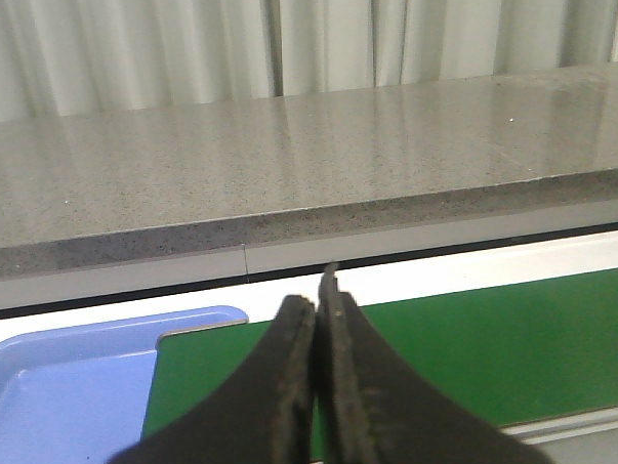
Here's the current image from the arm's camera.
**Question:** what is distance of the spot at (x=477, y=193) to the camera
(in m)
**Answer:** Approx. 0.621 meters

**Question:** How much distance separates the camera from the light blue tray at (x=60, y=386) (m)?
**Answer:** Approx. 0.500 meters

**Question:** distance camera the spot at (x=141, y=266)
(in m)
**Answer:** Approx. 0.611 meters

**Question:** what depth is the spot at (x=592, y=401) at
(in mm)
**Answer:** Approx. 347 millimeters

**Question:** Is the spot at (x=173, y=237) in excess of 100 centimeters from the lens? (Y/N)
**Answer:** N

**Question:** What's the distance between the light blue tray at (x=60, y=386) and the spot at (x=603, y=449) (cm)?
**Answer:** Approx. 46.6 centimeters

